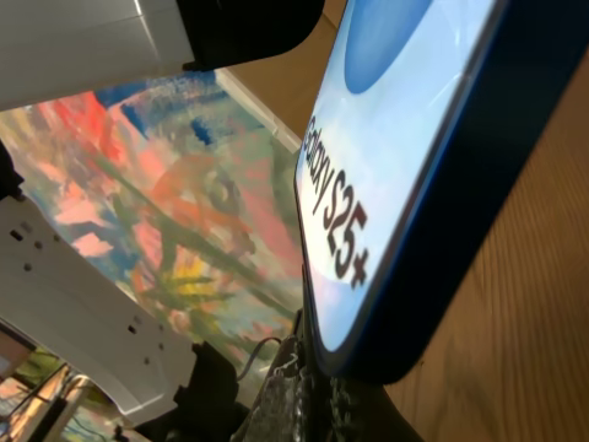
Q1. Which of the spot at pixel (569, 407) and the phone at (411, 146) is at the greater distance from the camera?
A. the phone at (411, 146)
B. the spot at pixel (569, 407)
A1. B

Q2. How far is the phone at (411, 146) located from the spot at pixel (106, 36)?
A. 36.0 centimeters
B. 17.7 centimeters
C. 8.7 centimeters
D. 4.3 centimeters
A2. B

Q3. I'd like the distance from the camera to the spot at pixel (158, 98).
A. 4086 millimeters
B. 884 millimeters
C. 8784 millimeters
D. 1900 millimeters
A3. B

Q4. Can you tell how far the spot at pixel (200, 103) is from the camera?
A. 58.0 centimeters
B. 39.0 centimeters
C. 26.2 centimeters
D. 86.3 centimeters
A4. D

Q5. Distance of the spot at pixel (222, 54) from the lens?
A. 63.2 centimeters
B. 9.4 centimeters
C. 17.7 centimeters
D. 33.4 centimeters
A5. C

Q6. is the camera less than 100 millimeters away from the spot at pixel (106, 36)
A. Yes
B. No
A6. B

